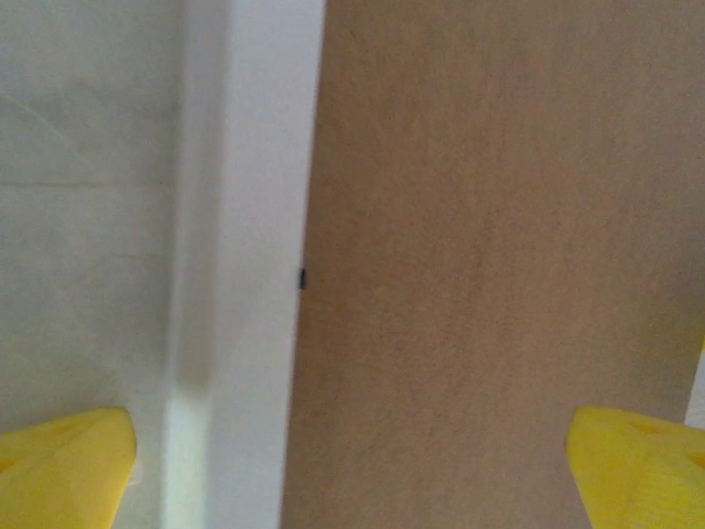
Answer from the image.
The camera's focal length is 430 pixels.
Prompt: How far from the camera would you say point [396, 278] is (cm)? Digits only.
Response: 12.9

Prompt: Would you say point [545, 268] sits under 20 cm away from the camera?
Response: Yes.

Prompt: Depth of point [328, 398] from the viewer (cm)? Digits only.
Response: 12.2

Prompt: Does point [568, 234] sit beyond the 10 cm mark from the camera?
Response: Yes.

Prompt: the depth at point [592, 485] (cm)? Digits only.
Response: 8.5

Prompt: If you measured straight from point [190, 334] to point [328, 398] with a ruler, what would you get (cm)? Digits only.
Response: 4.8

